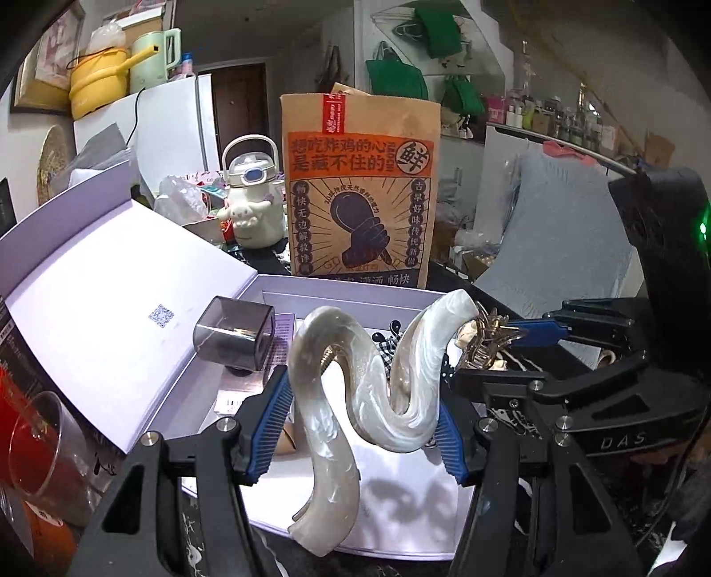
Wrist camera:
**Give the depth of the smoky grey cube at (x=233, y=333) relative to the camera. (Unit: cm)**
14.9 cm

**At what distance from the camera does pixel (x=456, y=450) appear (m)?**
0.070 m

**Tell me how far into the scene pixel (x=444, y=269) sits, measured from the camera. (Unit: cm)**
40.0 cm

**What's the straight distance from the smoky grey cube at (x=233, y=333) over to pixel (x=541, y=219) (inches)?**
31.7 in

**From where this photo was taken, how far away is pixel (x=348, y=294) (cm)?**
27.4 cm

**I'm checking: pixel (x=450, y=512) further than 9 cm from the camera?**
yes

